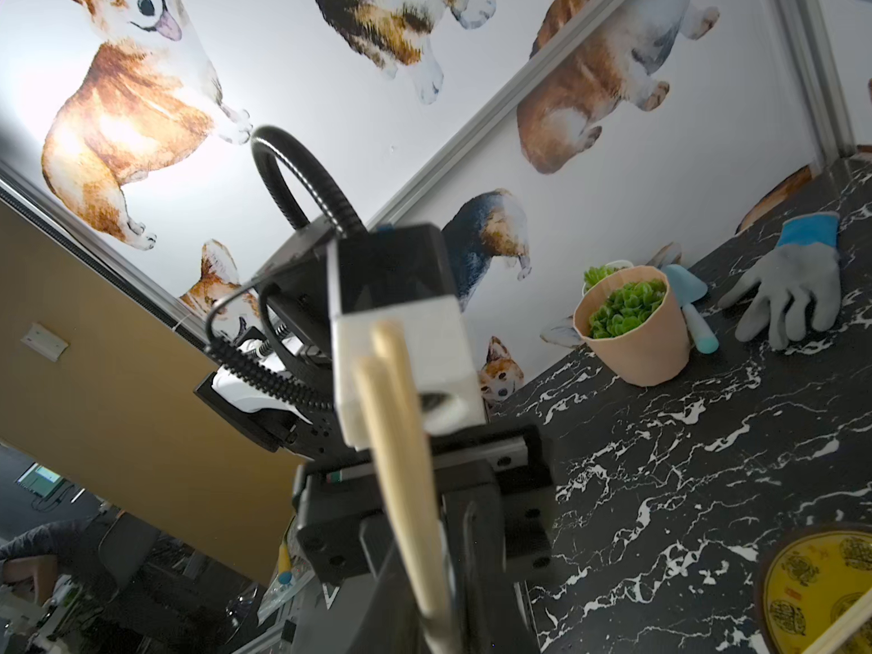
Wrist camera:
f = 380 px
[INFO] the yellow plate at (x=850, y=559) fingertip range: 0.428 m.
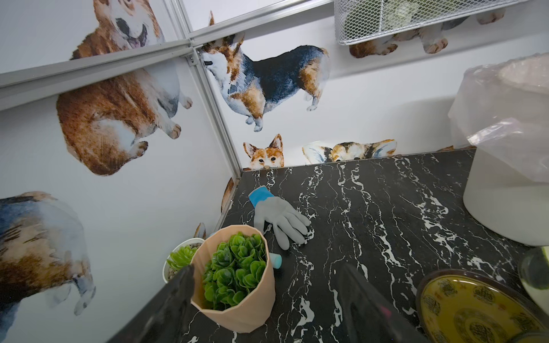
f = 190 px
[INFO] the grey glove fingertip range: 0.406 m.
